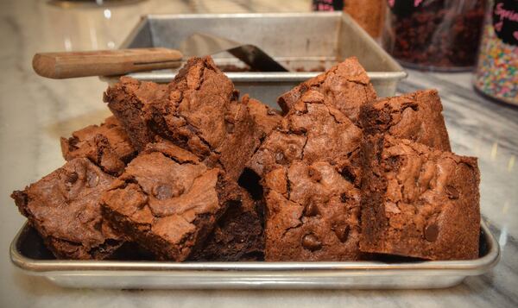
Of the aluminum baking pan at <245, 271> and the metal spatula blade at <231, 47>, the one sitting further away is the metal spatula blade.
